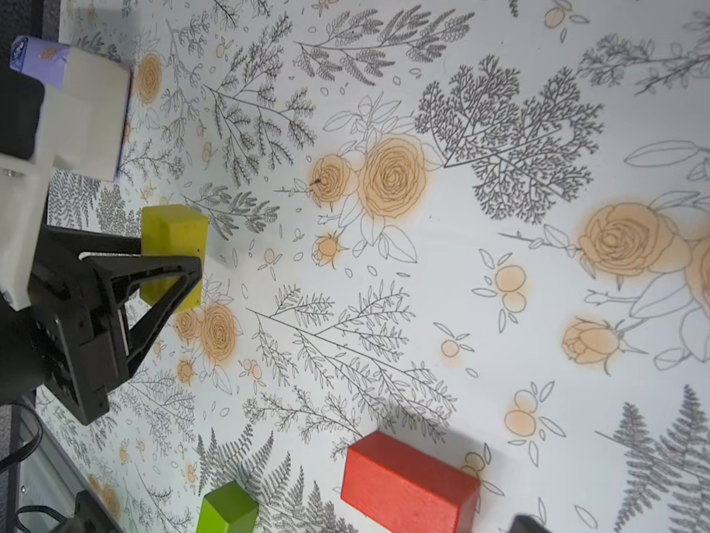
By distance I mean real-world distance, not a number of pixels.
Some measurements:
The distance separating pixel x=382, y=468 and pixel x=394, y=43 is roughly 20.3 centimeters.
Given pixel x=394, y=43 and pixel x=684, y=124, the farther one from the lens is pixel x=394, y=43.
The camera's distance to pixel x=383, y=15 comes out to 24.3 centimeters.
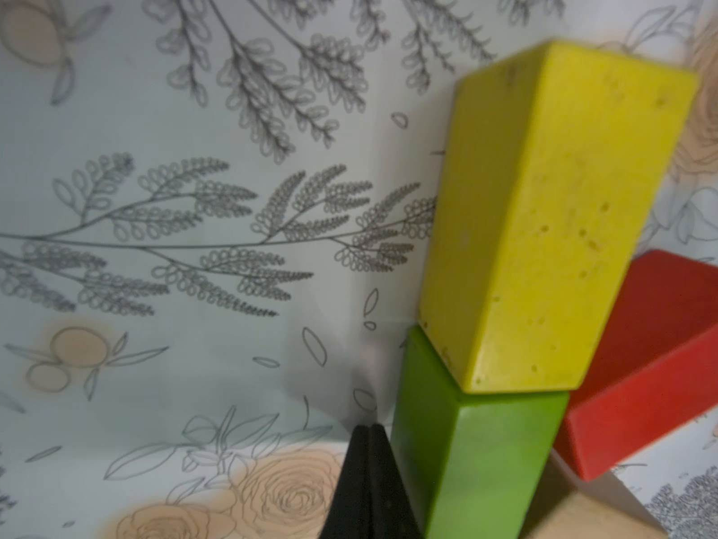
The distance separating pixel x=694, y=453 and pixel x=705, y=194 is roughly 12.8 centimeters.
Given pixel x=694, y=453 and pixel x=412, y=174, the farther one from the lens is pixel x=694, y=453.
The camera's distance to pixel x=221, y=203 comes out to 6.9 centimeters.
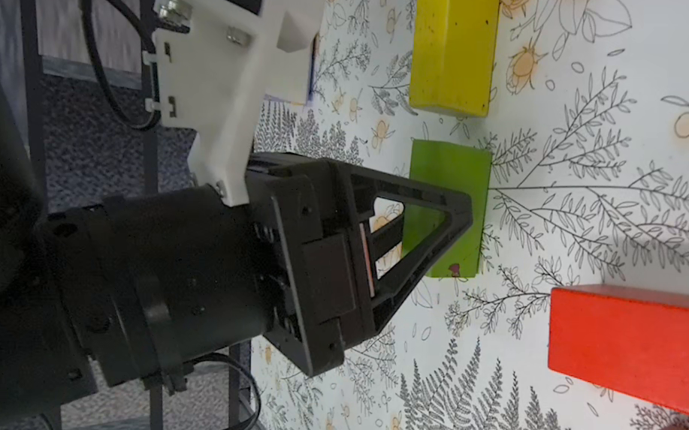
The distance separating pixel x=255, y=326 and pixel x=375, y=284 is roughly 4.5 centimeters.
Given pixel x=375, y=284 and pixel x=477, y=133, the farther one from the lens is pixel x=477, y=133.
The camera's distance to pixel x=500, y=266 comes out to 23.7 centimeters.
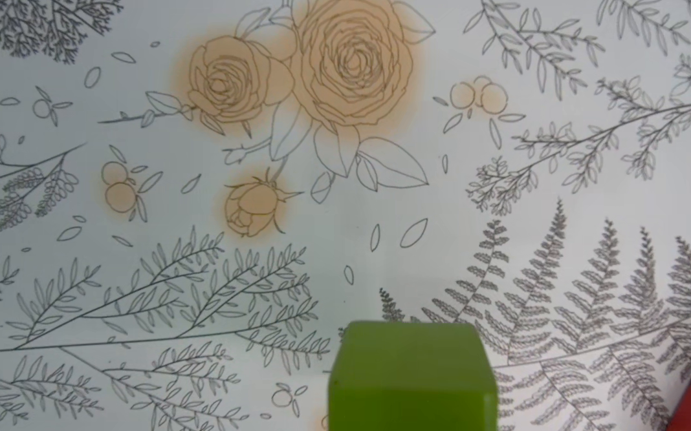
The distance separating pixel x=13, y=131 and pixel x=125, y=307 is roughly 6.7 centimeters.
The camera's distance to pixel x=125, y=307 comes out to 16.6 centimeters.
